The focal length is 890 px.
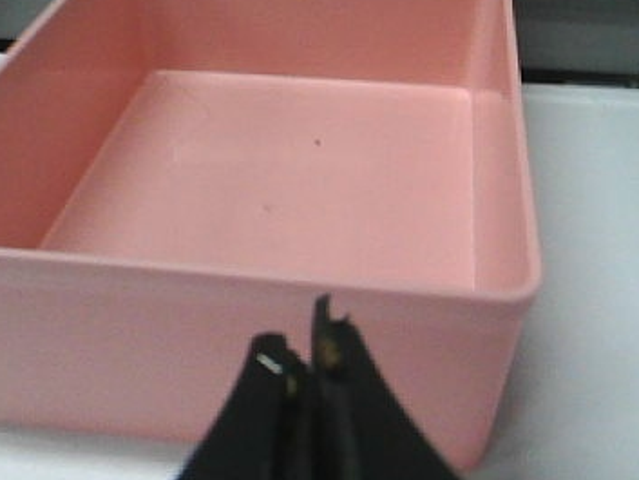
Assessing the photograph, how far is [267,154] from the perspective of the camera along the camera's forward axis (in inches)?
20.37

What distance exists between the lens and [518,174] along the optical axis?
344 millimetres

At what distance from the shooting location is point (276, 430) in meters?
0.090

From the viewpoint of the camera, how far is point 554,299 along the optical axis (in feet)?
1.417

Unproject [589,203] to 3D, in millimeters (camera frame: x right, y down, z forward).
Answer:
(146, -20, 489)

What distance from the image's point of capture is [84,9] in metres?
0.483

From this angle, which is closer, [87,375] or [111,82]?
[87,375]

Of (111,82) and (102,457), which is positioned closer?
(102,457)

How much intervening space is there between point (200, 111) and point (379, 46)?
122 millimetres

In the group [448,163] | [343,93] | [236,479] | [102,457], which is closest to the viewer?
[236,479]

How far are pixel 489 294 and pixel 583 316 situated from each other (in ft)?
0.513

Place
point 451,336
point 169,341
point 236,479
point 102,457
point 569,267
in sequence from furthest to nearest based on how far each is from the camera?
point 569,267 → point 102,457 → point 169,341 → point 451,336 → point 236,479

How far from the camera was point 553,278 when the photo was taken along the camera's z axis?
0.443 m

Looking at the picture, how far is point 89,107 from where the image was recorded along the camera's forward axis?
500 mm

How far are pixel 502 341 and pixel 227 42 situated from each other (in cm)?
34.4

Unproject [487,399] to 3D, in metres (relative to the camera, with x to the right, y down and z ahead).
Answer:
(0.058, 0.055, 0.320)

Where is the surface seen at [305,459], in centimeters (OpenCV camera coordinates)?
(-0.2, 2.3, 9.8)

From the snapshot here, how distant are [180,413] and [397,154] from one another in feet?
0.756

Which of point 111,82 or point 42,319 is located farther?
point 111,82

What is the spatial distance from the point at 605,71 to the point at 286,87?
0.211m

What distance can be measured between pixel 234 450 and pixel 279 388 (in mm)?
13

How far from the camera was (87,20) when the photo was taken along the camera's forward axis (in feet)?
1.598

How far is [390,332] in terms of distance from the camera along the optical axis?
0.299m
